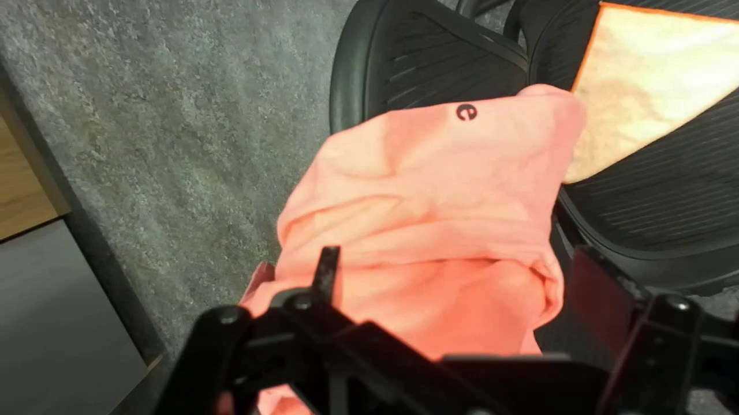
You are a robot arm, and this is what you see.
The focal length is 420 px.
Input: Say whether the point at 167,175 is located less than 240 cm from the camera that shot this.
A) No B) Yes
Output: B
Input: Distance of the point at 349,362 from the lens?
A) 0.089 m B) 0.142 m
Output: A
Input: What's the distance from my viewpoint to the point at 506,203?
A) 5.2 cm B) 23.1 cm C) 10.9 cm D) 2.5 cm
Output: B
